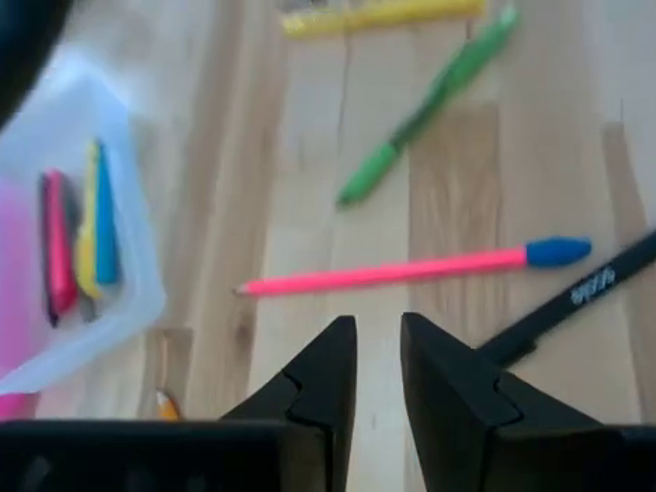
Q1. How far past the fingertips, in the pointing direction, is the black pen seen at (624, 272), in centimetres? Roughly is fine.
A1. Approx. 7 centimetres.

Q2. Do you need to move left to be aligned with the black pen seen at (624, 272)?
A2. no

